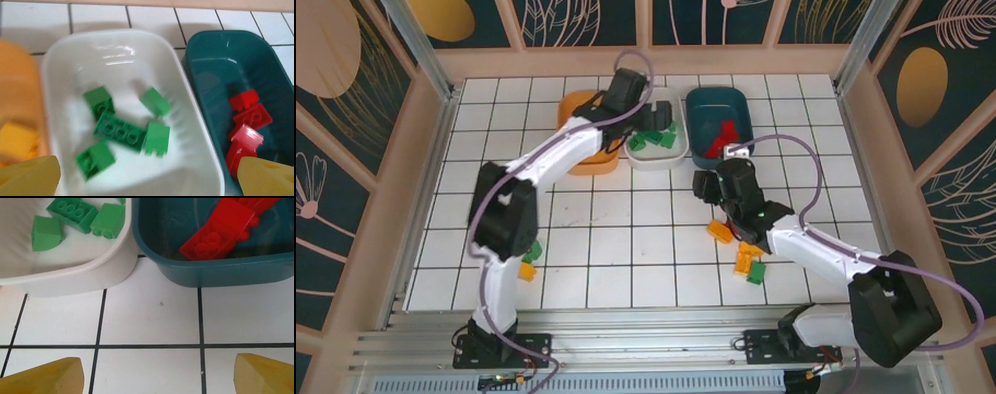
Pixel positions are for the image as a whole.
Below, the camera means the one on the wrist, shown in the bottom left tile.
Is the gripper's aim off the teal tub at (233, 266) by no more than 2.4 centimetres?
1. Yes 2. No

2.

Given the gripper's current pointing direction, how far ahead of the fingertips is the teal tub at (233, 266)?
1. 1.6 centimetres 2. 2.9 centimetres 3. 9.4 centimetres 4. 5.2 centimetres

3.

